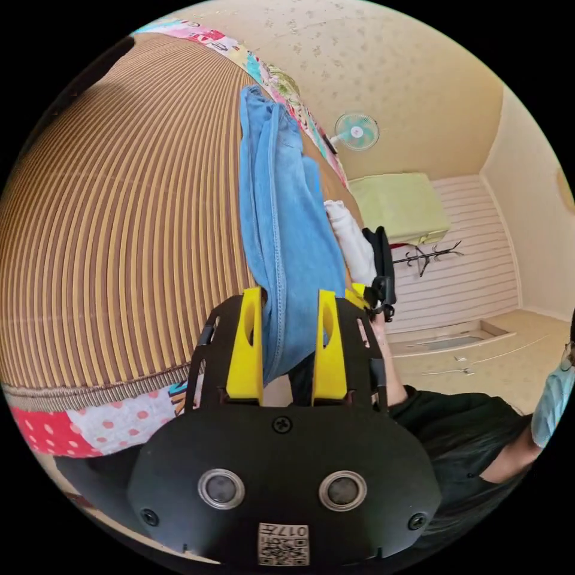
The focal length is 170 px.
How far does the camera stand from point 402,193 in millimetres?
1587

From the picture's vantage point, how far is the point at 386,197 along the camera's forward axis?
167.8 centimetres

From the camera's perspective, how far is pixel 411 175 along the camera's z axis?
4.874ft

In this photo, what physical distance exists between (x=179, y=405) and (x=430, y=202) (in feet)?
8.360

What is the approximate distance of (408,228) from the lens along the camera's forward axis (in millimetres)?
1647

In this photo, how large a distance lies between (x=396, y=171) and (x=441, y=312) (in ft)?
6.675

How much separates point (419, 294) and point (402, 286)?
0.950ft

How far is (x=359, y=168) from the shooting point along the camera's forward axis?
1544 millimetres

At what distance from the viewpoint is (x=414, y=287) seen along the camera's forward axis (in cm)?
205.4

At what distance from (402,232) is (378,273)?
151.1 centimetres

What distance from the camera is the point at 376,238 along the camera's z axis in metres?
0.713

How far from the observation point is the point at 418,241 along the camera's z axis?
1788mm

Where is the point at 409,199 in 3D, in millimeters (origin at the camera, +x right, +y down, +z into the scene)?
(1440, -1146, 1566)

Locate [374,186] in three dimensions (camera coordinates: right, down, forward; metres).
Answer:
(1.032, -1.328, 1.707)

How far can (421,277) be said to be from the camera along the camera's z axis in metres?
1.972

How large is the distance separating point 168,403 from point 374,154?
7.325ft

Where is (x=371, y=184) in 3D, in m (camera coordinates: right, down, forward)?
(0.998, -1.355, 1.715)
